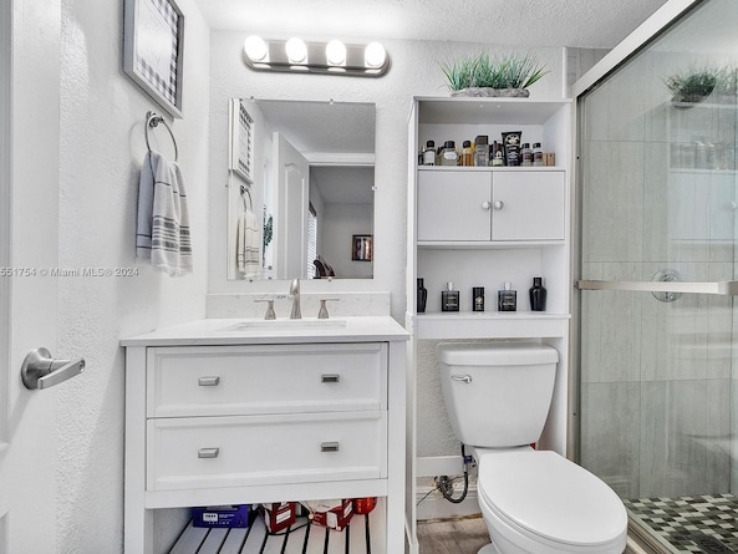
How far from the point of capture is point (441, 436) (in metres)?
2.05

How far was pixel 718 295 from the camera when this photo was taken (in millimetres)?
1229

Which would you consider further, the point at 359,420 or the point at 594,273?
the point at 594,273

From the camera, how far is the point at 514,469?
146cm

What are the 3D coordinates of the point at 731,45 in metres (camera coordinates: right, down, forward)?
(1.02, -0.65, 1.19)

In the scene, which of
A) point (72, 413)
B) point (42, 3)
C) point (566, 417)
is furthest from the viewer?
point (566, 417)

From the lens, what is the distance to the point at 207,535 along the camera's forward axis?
1.70 meters

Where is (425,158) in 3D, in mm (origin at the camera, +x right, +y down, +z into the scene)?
(243, -511, 1851)

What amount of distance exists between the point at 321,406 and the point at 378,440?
0.22 m

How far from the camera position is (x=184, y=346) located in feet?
4.42

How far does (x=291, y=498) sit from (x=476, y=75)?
177 centimetres

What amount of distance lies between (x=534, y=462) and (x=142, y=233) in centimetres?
152

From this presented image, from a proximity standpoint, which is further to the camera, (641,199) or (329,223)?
(329,223)

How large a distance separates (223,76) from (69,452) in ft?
5.40

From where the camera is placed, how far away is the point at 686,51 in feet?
4.43

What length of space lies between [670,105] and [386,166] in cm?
113

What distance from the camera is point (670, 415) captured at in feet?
4.76

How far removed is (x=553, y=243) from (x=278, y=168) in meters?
1.28

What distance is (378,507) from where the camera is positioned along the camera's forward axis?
1.89 m

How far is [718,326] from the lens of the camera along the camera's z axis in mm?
1260

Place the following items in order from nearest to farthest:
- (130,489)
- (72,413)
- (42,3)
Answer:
(42,3) < (72,413) < (130,489)

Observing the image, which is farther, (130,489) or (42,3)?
(130,489)

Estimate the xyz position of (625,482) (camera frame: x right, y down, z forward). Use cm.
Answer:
(99, 79, 165)
